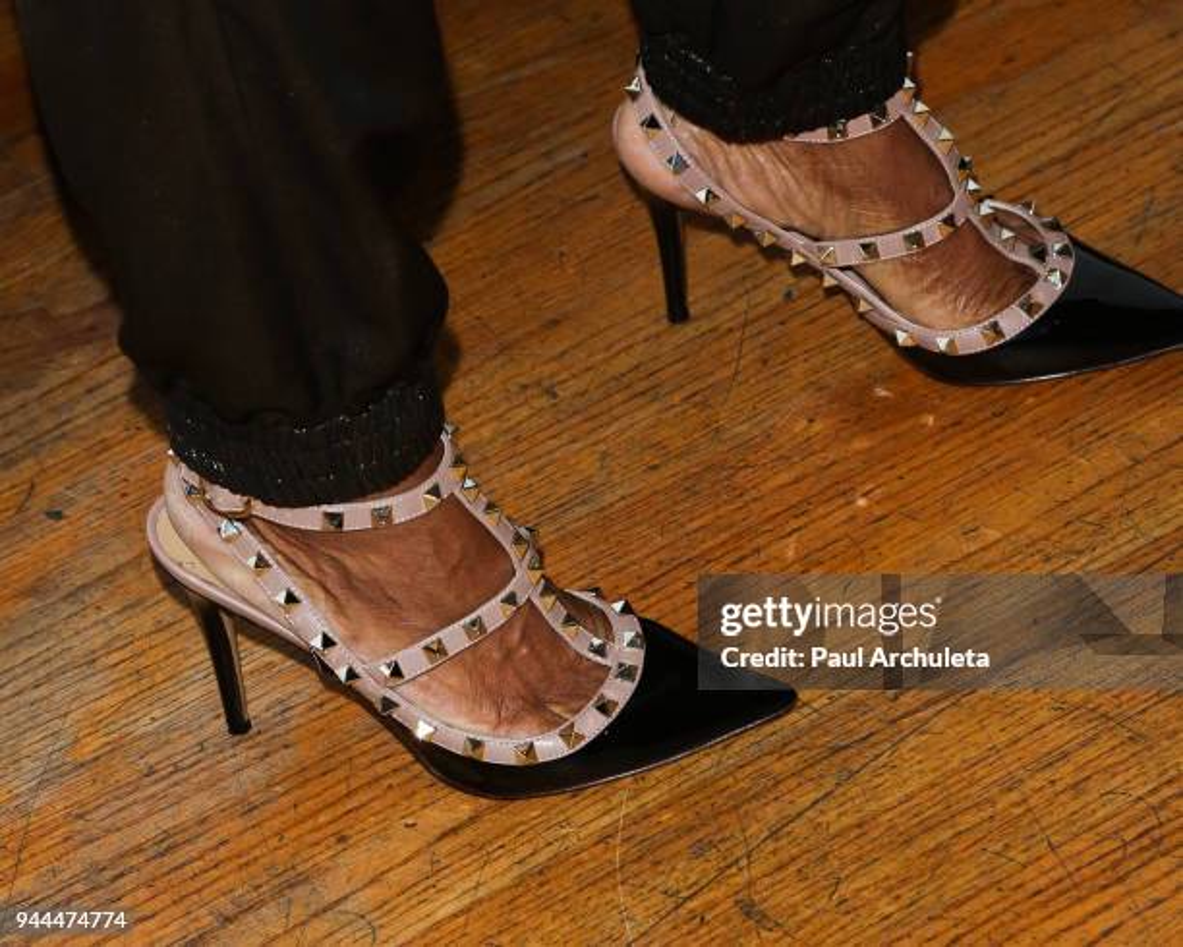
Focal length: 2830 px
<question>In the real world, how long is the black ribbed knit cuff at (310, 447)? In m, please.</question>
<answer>Probably 0.085 m.</answer>
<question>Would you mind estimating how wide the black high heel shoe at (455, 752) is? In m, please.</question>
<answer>My estimate is 0.090 m.</answer>
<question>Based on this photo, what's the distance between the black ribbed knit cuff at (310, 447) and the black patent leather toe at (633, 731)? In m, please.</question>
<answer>It comes to 0.168 m.</answer>
